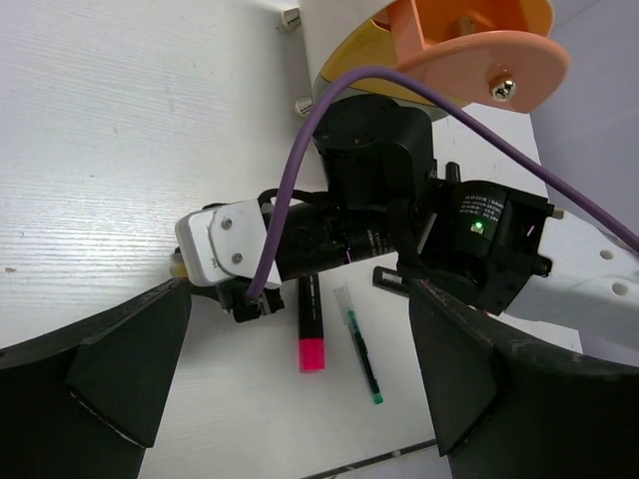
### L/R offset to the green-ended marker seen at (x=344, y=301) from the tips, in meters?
The side-to-side move that centers the gripper on the green-ended marker seen at (x=344, y=301) is 0.043 m to the right.

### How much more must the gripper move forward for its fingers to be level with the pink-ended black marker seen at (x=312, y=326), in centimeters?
Along the gripper's pointing direction, the pink-ended black marker seen at (x=312, y=326) lies ahead of the fingertips by 11.4 cm.

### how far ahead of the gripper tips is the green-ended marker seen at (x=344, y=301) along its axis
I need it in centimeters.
Along where the gripper points, the separation between its tips and the green-ended marker seen at (x=344, y=301) is 15.7 cm.

